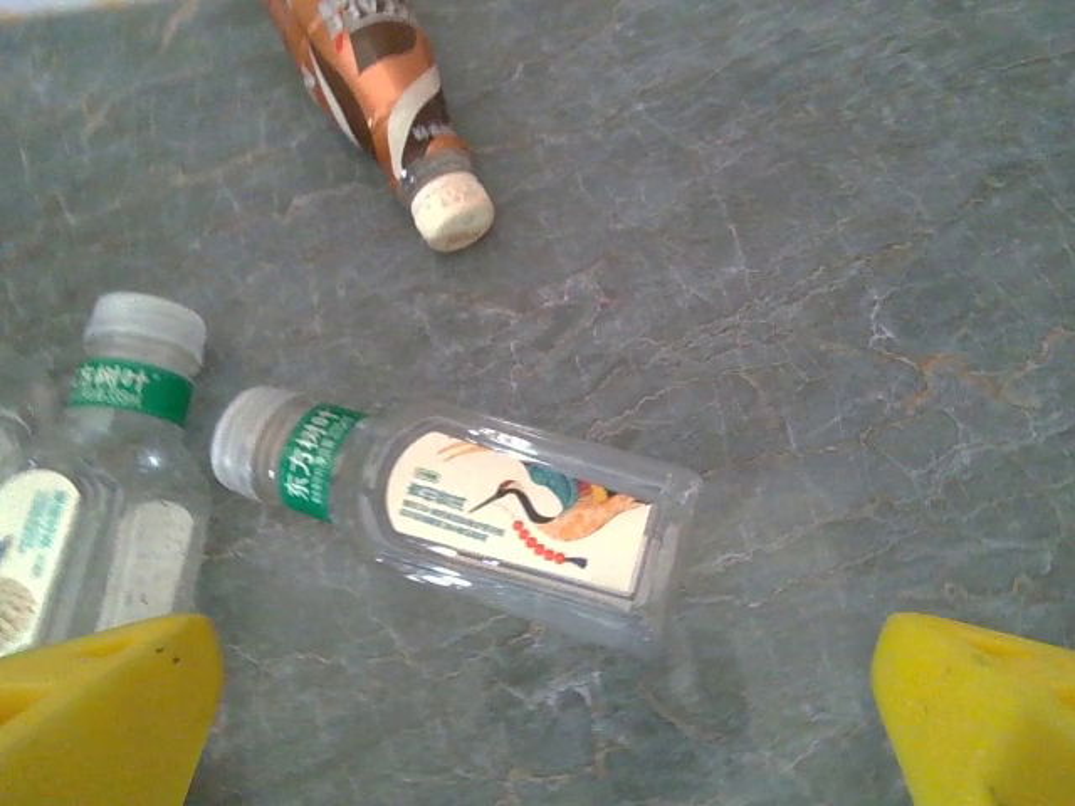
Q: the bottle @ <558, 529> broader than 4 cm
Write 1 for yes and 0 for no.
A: 1
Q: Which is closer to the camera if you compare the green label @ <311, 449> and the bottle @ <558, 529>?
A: The bottle.
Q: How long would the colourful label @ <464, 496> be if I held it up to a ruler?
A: ~7.8 cm.
